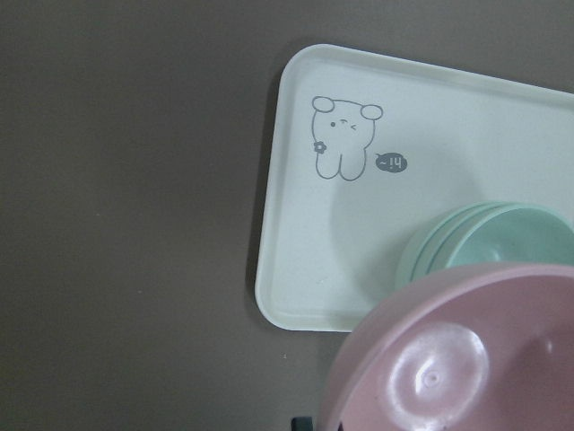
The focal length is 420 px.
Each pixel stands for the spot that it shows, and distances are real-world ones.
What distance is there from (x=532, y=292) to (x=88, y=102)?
11.63 inches

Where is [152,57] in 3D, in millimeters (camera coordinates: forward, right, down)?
(299, -97, -115)

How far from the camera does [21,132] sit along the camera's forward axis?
285 millimetres

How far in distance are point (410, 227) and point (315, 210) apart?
0.286ft

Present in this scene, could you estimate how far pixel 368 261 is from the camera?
355 millimetres

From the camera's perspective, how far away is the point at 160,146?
0.307 m

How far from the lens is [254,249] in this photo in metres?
0.331

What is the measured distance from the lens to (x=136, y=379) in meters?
0.322

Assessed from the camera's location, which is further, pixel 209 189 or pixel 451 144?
pixel 451 144

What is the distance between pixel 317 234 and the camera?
34.2cm

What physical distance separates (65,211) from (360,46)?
0.256 m

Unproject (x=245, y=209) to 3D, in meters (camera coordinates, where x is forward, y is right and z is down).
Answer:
(0.326, -0.033, -0.007)

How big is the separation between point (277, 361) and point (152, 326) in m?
0.106

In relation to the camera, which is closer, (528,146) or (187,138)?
(187,138)

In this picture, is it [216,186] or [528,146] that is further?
[528,146]

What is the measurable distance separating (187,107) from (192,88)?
14 millimetres

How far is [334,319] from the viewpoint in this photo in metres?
0.352

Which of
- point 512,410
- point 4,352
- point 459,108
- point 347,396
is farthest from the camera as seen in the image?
point 459,108

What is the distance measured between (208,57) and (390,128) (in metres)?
0.155

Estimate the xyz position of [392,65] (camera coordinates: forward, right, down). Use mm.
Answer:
(337, 85, -123)

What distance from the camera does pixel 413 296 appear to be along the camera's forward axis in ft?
0.585

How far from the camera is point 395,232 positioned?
14.08 inches

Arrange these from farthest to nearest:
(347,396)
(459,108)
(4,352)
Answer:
1. (459,108)
2. (4,352)
3. (347,396)
